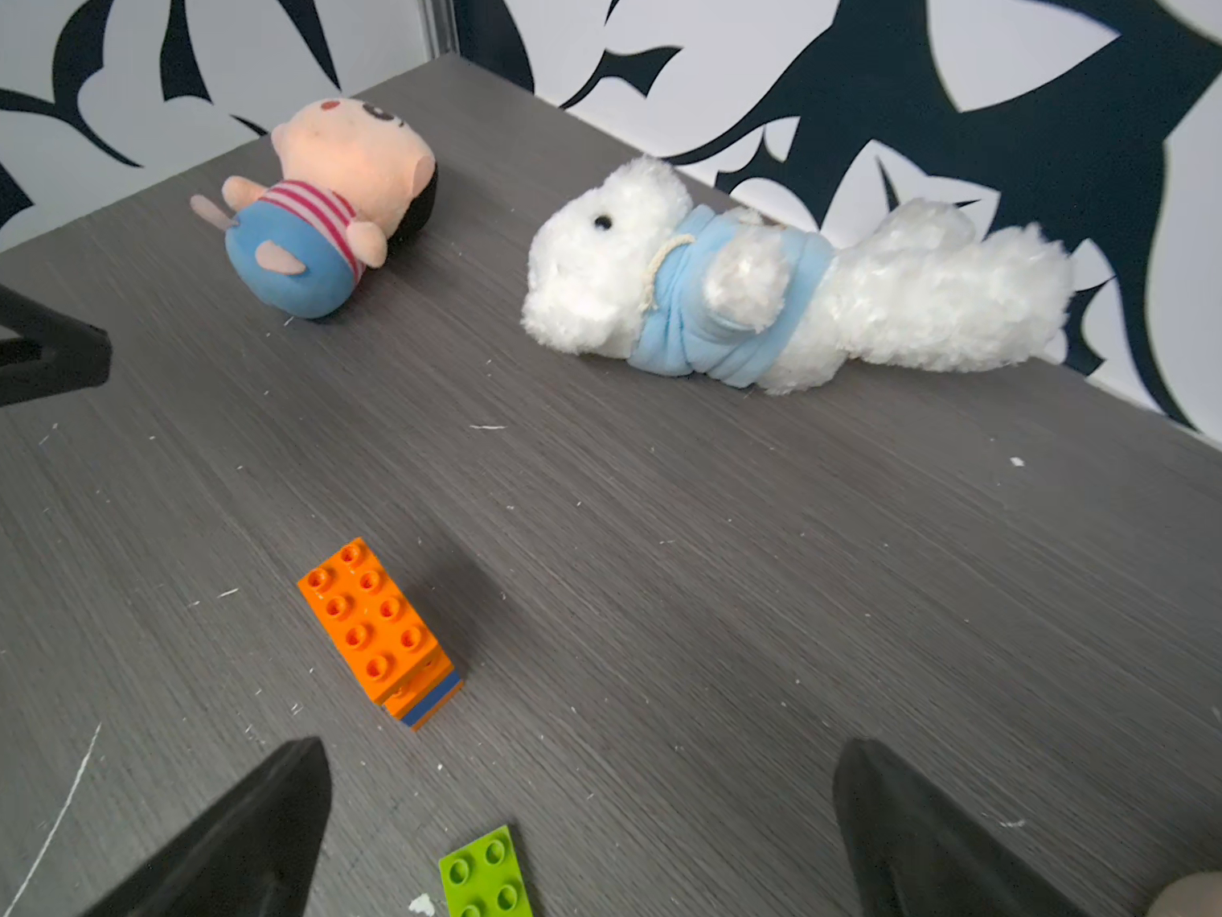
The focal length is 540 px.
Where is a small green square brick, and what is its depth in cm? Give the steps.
Pixel: (479, 870)
Edge pixels: (445, 898), (523, 880)
Size in pixels = √((523 − 445)² + (898 − 880)²) = 80 px
True size ≈ 3.3 cm
Distance = focal length × true size ÷ size in pixels = 540 × 3.3 ÷ 80 = 22.3 cm
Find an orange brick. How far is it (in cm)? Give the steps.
Pixel: (372, 622)
Edge pixels: (325, 561), (411, 680)
Size in pixels = √((411 − 325)² + (680 − 561)²) = 147 px
True size ≈ 6.5 cm
Distance = focal length × true size ÷ size in pixels = 540 × 6.5 ÷ 147 = 23.9 cm
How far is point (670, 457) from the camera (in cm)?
35.3
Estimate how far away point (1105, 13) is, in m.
0.31
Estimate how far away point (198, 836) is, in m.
0.07
